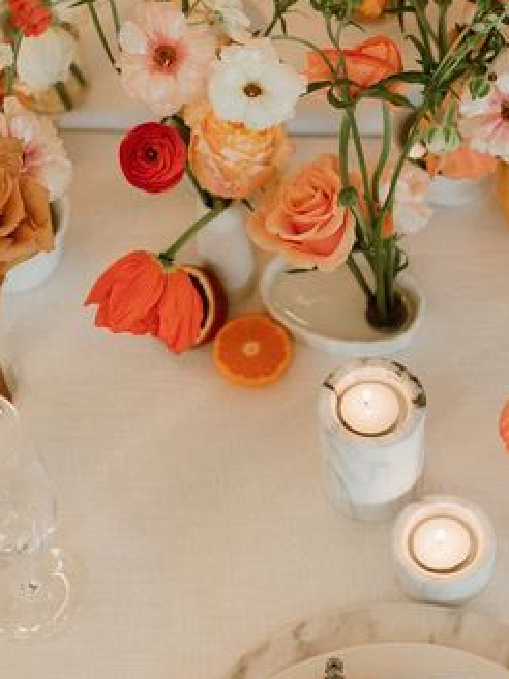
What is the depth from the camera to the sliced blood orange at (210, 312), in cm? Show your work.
Edge pixels: (194, 266), (203, 346)
Physical size across the line of sight ≈ 8.0 cm
Size in the image = √((203 − 194)² + (346 − 266)²) = 81 px
Focal length ≈ 1270 px
Depth = focal length × physical size ÷ size in the image = 1270 × 8.0 ÷ 81 = 125.4 cm
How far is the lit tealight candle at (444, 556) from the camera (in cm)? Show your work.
Edge pixels: (443, 496), (443, 605)
Physical size across the line of sight ≈ 9.7 cm
Size in the image = 605 − 496 = 109 px
Depth = focal length × physical size ÷ size in the image = 1270 × 9.7 ÷ 109 = 113.0 cm
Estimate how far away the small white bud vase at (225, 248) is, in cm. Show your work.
Edge pixels: (213, 216), (238, 301)
Physical size across the line of sight ≈ 8.7 cm
Size in the image = √((238 − 213)² + (301 − 216)²) = 89 px
Depth = focal length × physical size ÷ size in the image = 1270 × 8.7 ÷ 89 = 124.1 cm
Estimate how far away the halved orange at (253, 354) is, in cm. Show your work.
Edge pixels: (212, 350), (294, 350)
Physical size across the line of sight ≈ 8.1 cm
Size in the image = 294 − 212 = 82 px
Depth = focal length × physical size ÷ size in the image = 1270 × 8.1 ÷ 82 = 125.5 cm
